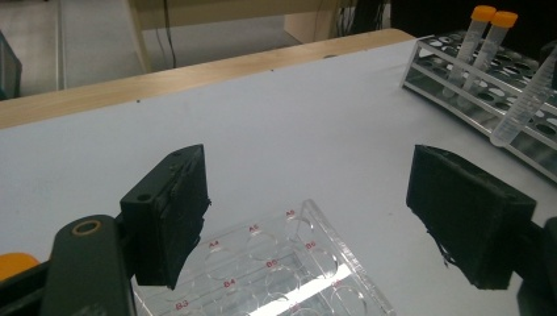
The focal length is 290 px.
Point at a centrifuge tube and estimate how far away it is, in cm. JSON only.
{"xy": [532, 98], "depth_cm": 21.3}
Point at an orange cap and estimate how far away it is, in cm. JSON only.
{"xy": [480, 16], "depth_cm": 31.7}
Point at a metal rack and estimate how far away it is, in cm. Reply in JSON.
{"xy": [499, 83], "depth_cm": 32.1}
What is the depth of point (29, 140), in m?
0.305
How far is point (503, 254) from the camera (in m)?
0.068
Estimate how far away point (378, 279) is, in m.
0.223
